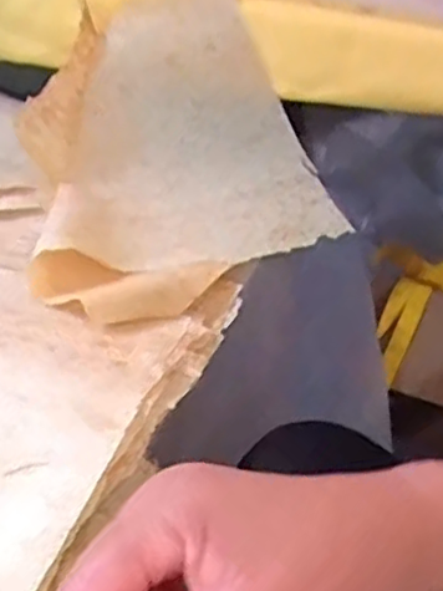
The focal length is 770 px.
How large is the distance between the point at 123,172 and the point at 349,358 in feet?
0.947

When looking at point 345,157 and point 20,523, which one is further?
point 345,157

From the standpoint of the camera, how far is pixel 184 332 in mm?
526

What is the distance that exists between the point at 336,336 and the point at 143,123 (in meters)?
0.266

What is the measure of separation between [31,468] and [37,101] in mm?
332

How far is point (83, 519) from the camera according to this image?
416 millimetres

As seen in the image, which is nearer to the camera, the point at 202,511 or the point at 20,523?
the point at 202,511

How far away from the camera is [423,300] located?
0.838 metres

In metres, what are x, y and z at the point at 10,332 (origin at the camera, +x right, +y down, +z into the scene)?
(-0.137, 0.026, 0.517)

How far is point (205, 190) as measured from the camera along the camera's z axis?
643 mm

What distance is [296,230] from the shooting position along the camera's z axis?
24.38 inches

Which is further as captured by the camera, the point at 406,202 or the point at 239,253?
the point at 406,202

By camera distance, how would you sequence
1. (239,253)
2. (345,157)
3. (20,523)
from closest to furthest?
(20,523) → (239,253) → (345,157)

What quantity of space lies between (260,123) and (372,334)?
0.863 ft

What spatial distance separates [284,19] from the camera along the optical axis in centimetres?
65.5

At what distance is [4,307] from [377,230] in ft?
2.310

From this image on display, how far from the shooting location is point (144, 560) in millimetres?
234

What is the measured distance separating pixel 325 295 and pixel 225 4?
0.847ft

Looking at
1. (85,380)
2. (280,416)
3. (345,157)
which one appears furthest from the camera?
(345,157)

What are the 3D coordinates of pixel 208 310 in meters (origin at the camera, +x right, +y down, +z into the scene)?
(-0.009, 0.011, 0.552)

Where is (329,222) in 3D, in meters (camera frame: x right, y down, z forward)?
(0.087, -0.058, 0.622)

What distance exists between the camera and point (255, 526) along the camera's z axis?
234 millimetres

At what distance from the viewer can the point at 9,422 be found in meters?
0.452
